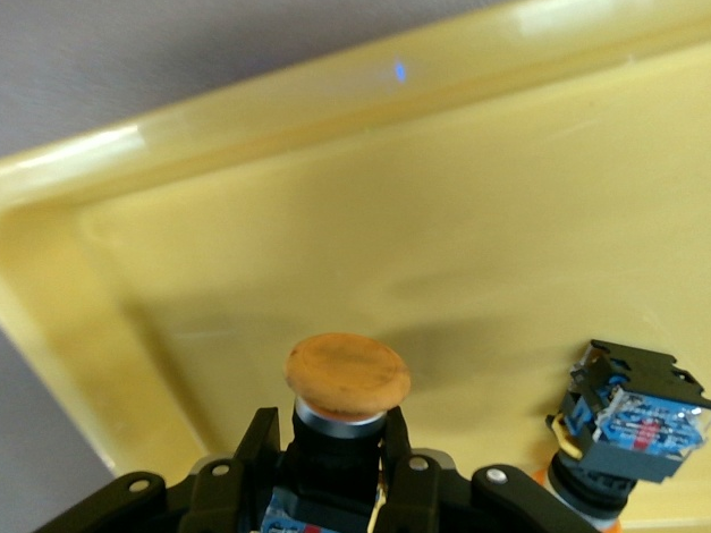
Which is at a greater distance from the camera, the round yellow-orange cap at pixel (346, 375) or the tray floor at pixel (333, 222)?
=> The tray floor, I'd say.
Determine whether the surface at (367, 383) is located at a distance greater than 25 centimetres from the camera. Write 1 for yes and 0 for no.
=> 0
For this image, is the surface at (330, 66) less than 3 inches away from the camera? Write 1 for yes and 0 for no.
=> 0
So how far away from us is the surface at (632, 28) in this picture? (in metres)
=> Roughly 0.110 metres from the viewpoint.
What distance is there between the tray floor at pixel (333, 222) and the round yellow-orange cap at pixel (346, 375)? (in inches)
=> The distance is about 2.2 inches.
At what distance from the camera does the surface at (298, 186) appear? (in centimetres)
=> Estimated at 15.3 centimetres.
